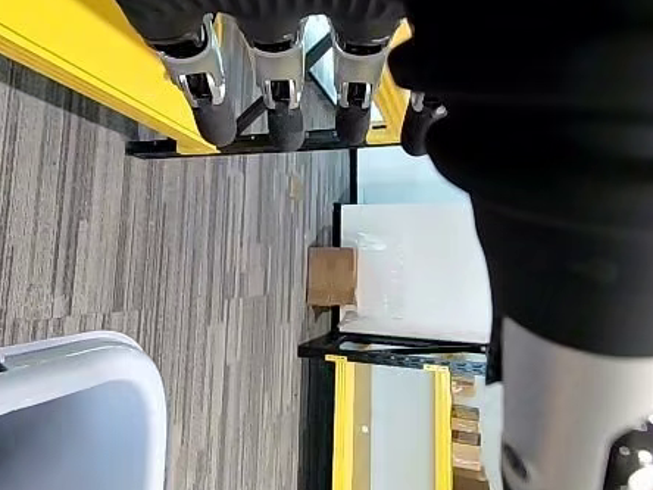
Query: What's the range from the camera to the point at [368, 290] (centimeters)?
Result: 183.2
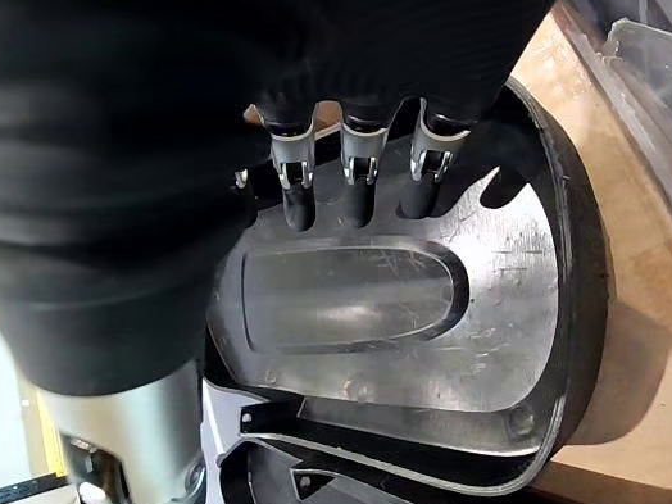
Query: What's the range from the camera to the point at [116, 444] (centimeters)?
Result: 7.0
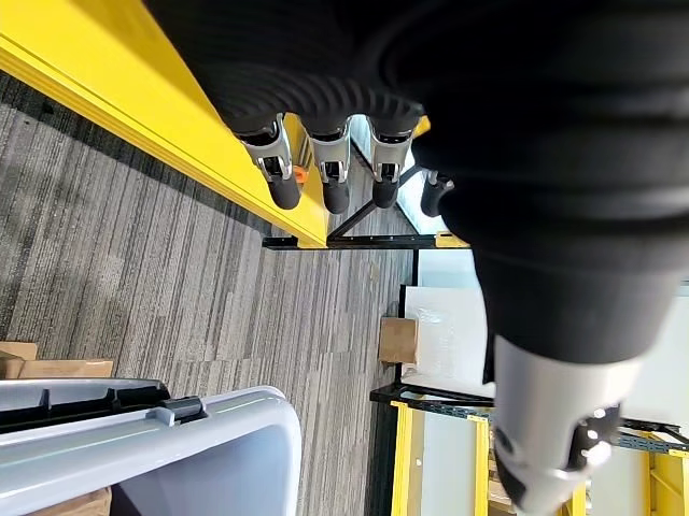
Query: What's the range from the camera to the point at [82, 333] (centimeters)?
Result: 52.9
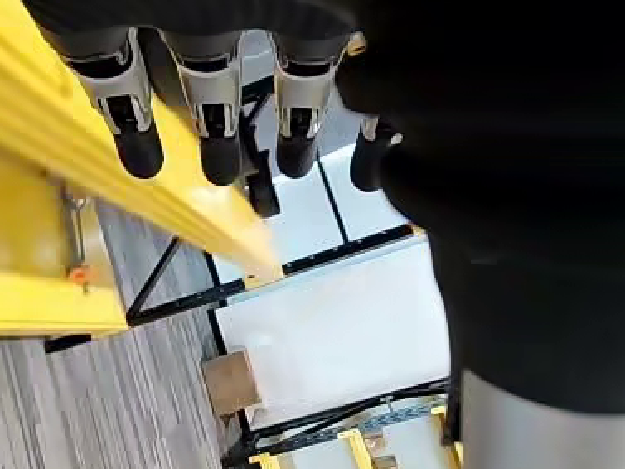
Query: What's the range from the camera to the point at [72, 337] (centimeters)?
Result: 104.5
